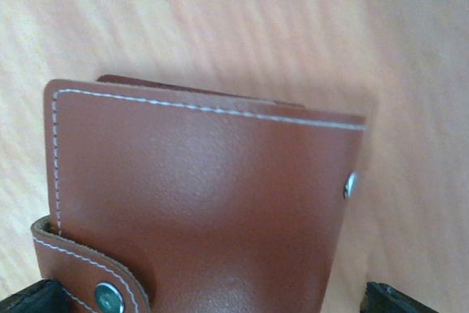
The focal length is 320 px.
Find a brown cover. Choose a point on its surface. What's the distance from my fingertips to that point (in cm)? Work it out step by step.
Where the fingertips would meet: at (213, 300), depth ≈ 9.5 cm
Brown cover: at (205, 194), depth ≈ 7.2 cm
Ahead = object depth − fingertip depth = 7.2 − 9.5 = -2.3 cm
Right of the fingertips ≈ -0.2 cm
Down from the fingertips ≈ -3.2 cm
Distance = √(ahead² + right² + down²) = √((-2.3)² + (-0.2)² + (-3.2)²) = 3.9 cm
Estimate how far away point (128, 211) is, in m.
0.078
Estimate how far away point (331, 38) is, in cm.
8.4
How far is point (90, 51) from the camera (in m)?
0.092
